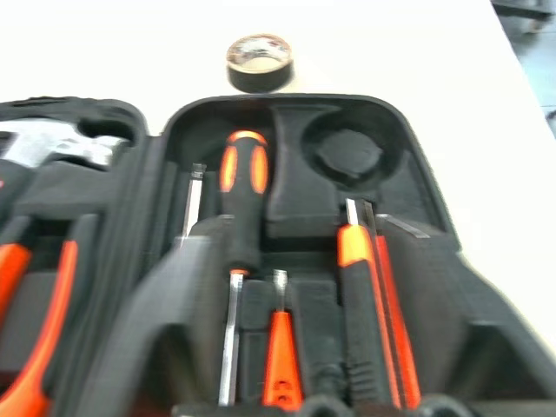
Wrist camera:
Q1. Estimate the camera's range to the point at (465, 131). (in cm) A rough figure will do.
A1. 23 centimeters

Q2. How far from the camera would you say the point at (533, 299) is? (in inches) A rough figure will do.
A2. 7 inches

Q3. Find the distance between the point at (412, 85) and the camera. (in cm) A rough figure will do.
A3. 25 centimeters

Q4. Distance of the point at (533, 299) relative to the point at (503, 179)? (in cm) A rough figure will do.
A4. 7 centimeters

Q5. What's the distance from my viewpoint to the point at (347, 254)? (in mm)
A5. 158 millimeters

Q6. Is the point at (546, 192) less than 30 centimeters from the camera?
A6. Yes

